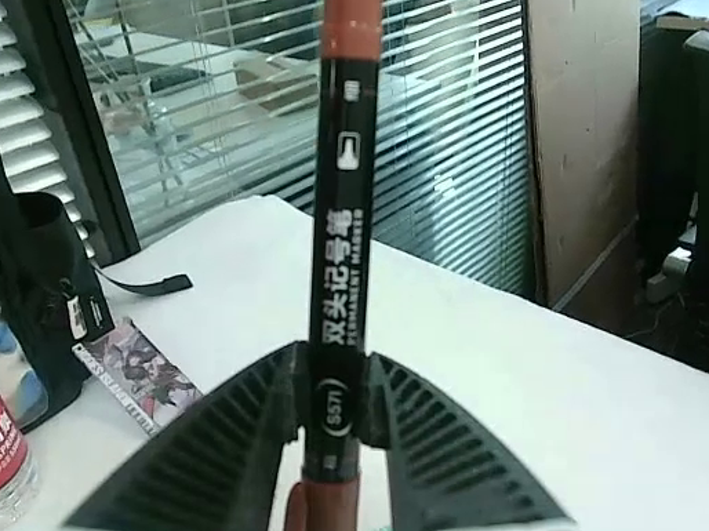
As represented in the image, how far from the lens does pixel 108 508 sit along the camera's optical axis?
83 millimetres

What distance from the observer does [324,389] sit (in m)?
0.128

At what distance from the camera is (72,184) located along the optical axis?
26.49 inches

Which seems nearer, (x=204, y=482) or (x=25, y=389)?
(x=204, y=482)

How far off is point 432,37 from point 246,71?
365mm

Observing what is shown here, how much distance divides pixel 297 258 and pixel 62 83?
0.291 m

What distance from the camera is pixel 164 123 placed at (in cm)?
76.1

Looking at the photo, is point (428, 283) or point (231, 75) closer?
point (428, 283)

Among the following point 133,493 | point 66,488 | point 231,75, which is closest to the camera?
point 133,493

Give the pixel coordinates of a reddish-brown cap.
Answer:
[355, 2]

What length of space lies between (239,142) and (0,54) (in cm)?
30.8

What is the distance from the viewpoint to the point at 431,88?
1065 millimetres

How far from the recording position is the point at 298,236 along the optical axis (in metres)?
0.713

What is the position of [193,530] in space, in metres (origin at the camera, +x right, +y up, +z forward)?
(-0.021, -0.034, 0.080)

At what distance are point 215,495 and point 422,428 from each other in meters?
0.036

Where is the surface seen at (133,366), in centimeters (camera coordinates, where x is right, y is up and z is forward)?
(-17.6, -8.0, 49.8)

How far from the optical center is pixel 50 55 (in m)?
0.606

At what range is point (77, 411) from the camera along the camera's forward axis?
0.501 m
